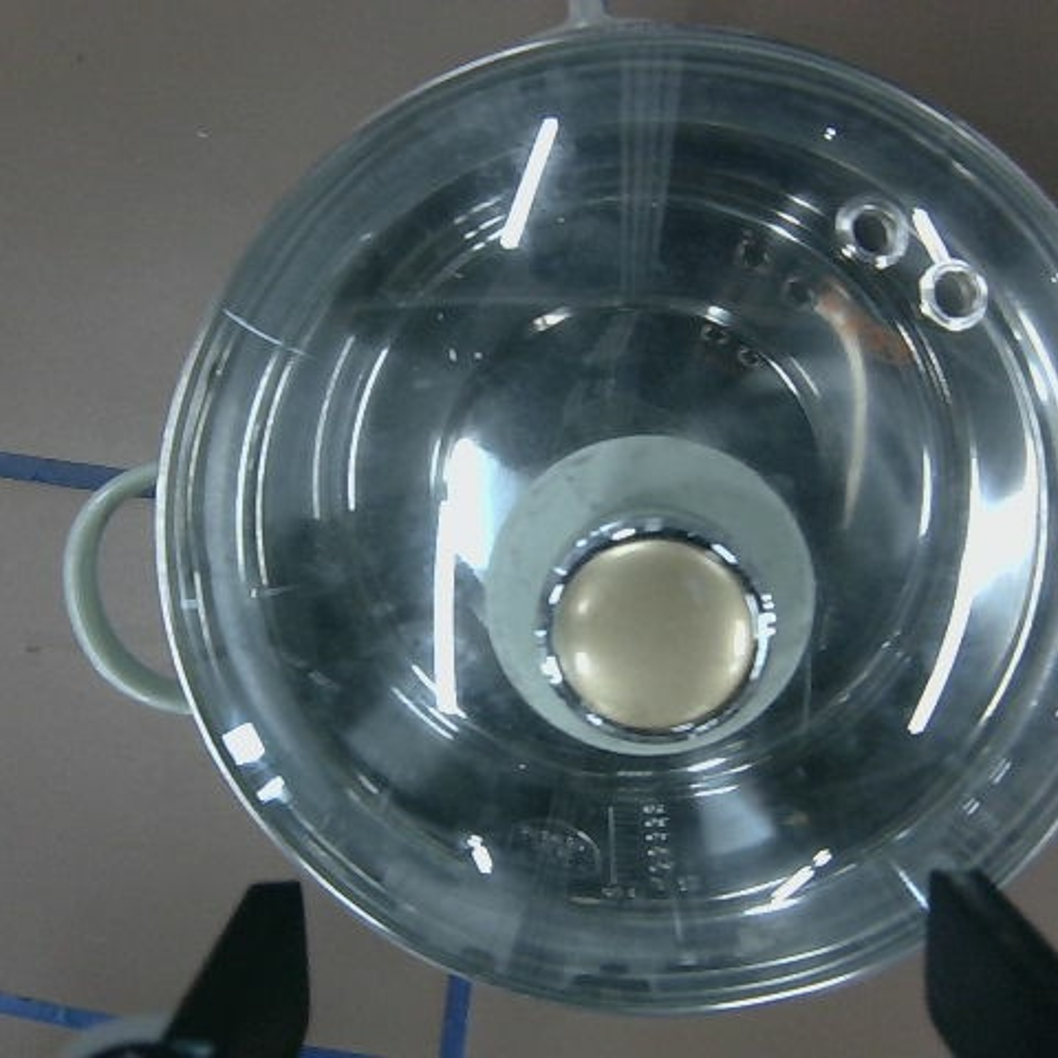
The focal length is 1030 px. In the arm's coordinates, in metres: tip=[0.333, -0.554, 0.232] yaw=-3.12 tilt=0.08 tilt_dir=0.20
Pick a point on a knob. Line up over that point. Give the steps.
Knob: pixel (651, 642)
Spot straight below the gripper: (612, 604)
Offset right in the picture ≈ 0.008 m
Offset up in the picture ≈ 0.032 m, after correcting for the viewing angle (in raw pixels, the point is below the landing spot)
Picture right, in the arm's axes = (cos(yaw), sin(yaw)) = (cos(-3.12), sin(-3.12)) = (-1.000, -0.022)
Picture up, in the arm's axes = (-sin(yaw), cos(yaw)) = (0.022, -1.000)
Move = offset right × picture right + offset up × picture up = 0.008 × (-1.000, -0.022) + 0.032 × (0.022, -1.000) = (-0.007, -0.032) m
Goal = tip + move = (0.333, -0.554) + (-0.007, -0.032) = (0.326, -0.586) m
Length of the move = √((-0.007)² + (-0.032)²) = 0.033 m
Lined up already (within 0.02 m)? 0.033 ≥ 0.02, so no
